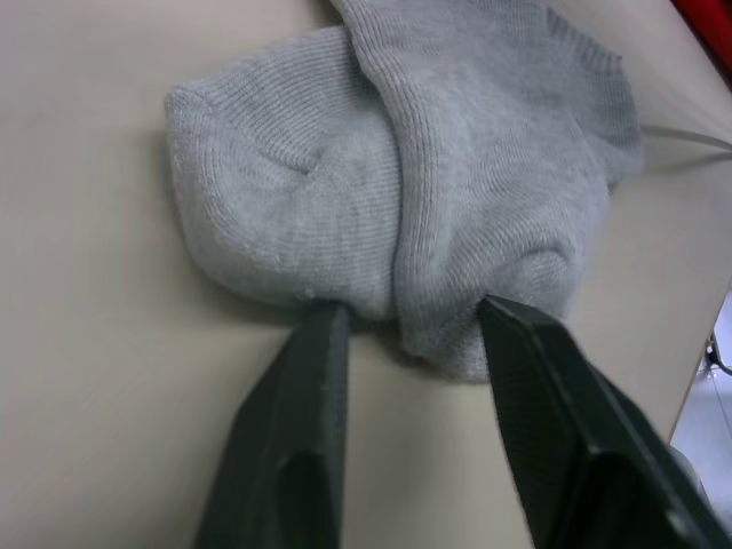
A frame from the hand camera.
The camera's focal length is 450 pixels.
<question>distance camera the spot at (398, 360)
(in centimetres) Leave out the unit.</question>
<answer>9.6</answer>
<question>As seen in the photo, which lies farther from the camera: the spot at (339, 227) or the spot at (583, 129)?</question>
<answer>spot at (583, 129)</answer>
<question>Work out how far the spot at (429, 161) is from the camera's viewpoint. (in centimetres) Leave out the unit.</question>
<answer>9.9</answer>
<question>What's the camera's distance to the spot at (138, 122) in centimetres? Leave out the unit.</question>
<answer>8.8</answer>
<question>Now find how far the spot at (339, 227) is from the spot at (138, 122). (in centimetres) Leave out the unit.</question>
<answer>4.4</answer>
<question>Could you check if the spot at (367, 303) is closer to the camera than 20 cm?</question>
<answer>yes</answer>
